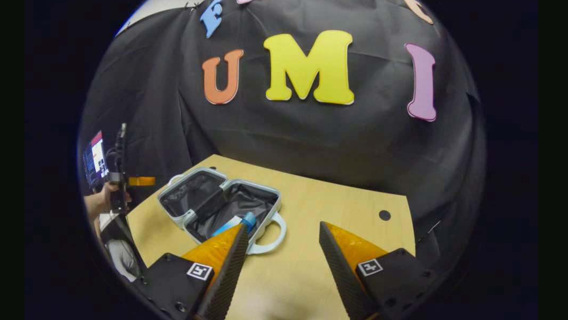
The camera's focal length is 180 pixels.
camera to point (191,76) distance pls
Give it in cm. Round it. about 83 cm
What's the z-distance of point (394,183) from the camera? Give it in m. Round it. about 0.58 m
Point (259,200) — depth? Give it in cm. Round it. about 61 cm
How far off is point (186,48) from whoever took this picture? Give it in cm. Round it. about 73 cm
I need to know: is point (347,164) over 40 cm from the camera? yep
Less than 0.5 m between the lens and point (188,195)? nope
